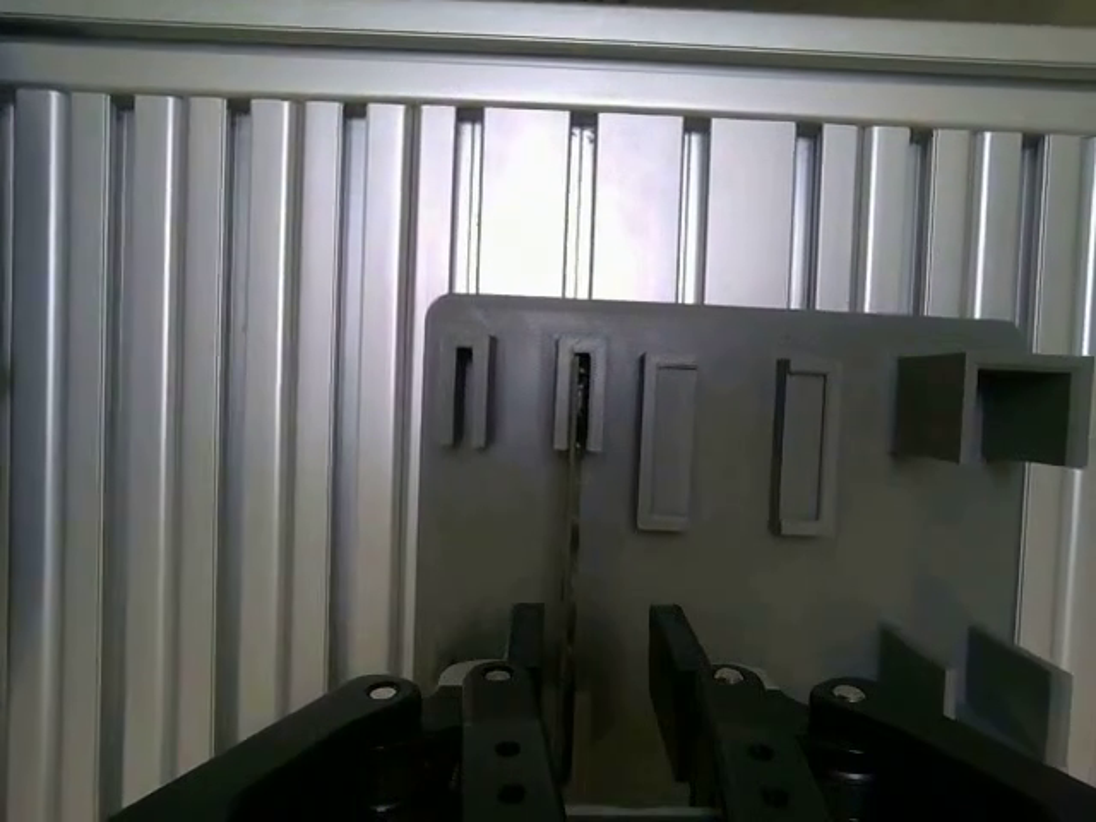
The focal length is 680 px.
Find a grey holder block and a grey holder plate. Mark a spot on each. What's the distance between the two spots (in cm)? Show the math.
Grey holder block: pixel (809, 384), depth ≈ 22.1 cm
Grey holder plate: pixel (750, 500), depth ≈ 23.0 cm
Offset across the image ≈ 4.3 cm
Depth offset = 23.0 − 22.1 = 0.9 cm
Total distance = √(offset across the image² + depth offset²) = √(4.3² + 0.9²) = 4.4 cm
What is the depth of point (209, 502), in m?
0.234
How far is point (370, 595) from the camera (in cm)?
23.6
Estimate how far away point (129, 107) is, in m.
0.235
